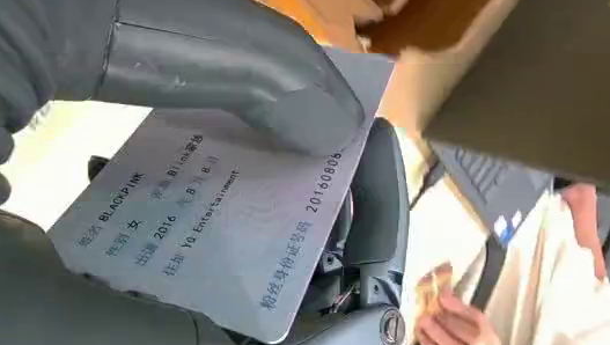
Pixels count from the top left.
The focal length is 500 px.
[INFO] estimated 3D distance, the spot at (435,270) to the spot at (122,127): 0.38 m.
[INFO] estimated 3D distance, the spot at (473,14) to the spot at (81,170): 0.22 m.
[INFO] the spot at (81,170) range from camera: 0.28 m.
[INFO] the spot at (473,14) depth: 0.24 m.
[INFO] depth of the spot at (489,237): 0.59 m.
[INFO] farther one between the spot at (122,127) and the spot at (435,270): The spot at (435,270).
